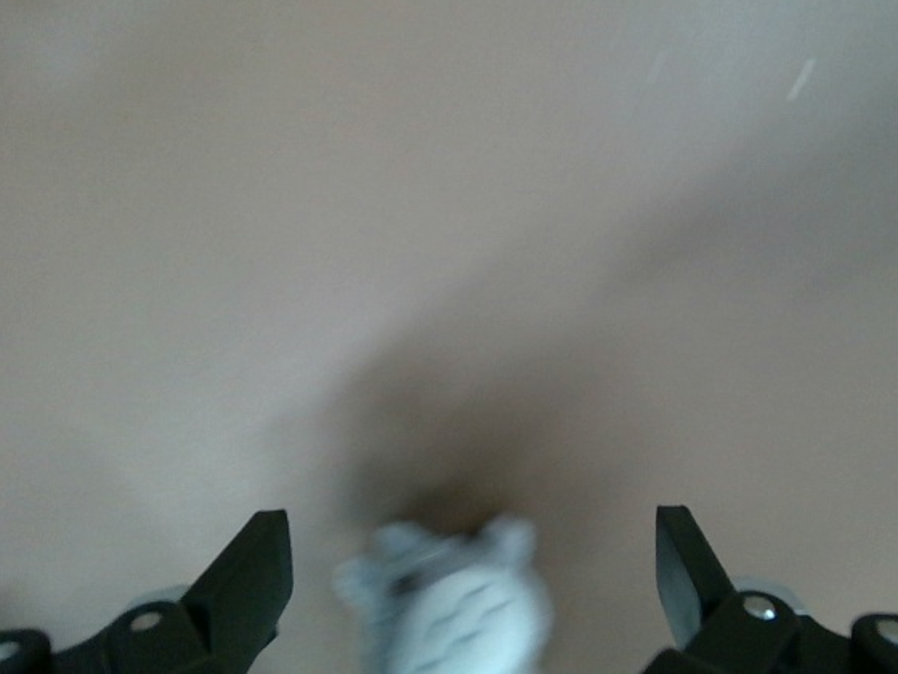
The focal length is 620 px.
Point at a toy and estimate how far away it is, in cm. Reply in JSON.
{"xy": [449, 604], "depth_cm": 26.6}
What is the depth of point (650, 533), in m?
0.330
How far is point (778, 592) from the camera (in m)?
0.324
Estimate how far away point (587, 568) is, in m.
0.336
